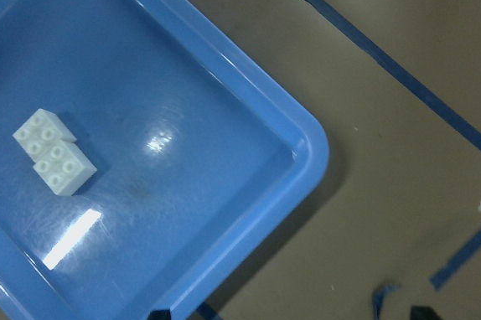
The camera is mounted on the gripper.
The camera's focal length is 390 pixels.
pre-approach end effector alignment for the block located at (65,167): 0.164 metres left, then 0.048 metres up
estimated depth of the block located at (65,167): 0.306 metres
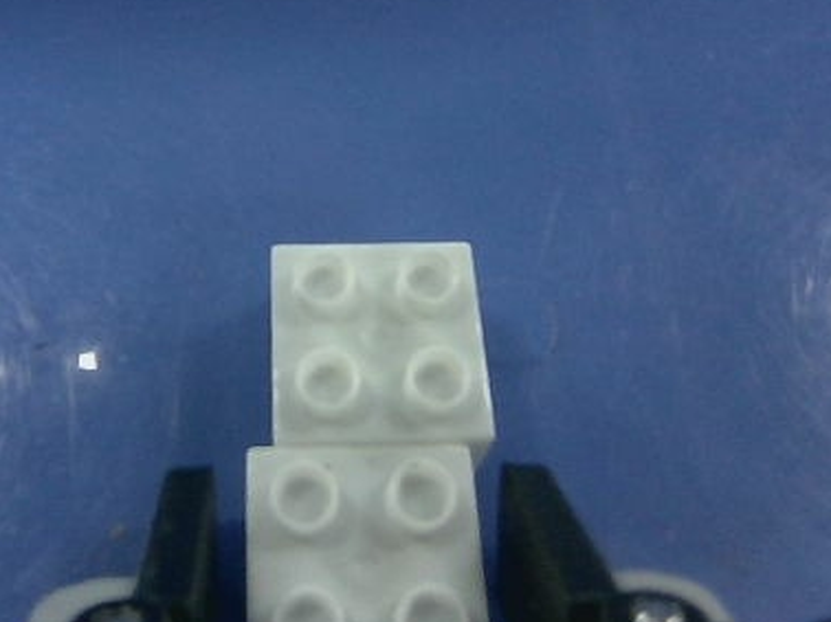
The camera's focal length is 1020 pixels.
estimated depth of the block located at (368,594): 0.135 metres
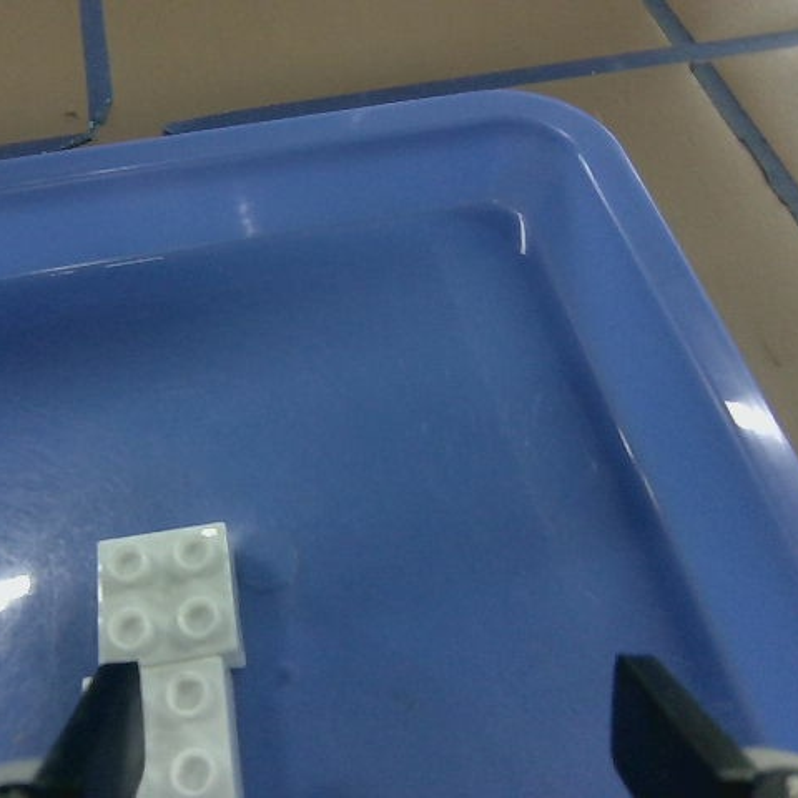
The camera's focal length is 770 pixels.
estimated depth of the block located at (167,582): 0.188 metres
